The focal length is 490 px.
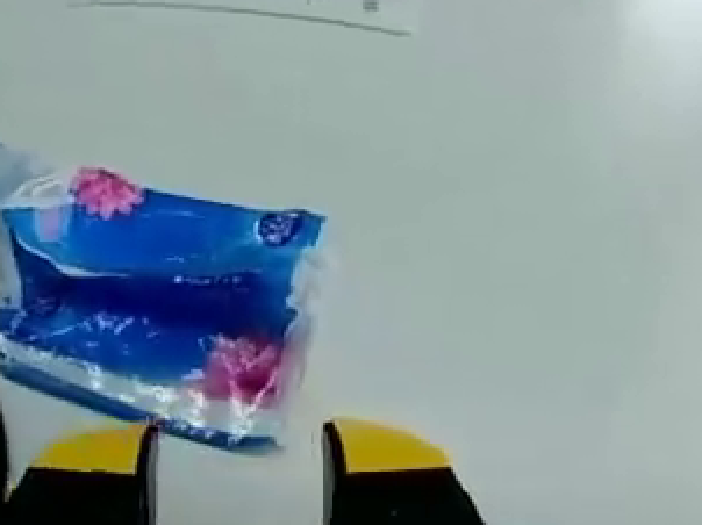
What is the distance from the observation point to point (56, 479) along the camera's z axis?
0.07 m

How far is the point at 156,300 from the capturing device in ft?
0.58

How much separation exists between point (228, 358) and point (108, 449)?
9.3 centimetres

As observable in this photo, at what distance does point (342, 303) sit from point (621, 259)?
0.16 meters

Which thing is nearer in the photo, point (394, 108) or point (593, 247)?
point (593, 247)

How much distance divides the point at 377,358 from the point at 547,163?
0.534ft

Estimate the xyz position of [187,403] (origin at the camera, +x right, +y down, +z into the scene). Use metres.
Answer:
(-0.058, 0.054, 0.171)

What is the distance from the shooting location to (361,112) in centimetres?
28.2

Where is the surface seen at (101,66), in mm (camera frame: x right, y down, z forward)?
(-169, -137, 290)

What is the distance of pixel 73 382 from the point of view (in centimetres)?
16.5

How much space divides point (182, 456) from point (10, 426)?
71 mm

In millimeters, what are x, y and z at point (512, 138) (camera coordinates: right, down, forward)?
(101, -71, 283)

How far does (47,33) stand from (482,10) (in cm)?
37.8

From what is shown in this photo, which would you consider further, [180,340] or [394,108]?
[394,108]

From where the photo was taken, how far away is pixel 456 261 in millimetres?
226

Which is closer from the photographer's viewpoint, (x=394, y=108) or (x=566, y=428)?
(x=566, y=428)

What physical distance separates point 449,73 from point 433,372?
0.701 ft

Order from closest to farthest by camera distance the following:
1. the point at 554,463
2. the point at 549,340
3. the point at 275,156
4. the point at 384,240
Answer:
1. the point at 554,463
2. the point at 549,340
3. the point at 384,240
4. the point at 275,156

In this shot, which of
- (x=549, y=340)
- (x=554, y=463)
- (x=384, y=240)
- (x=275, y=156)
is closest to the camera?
(x=554, y=463)

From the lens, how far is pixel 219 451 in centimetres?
16.4

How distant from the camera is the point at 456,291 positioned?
0.710 ft

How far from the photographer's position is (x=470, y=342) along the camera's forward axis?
7.97 inches

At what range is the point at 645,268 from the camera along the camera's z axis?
23.7cm
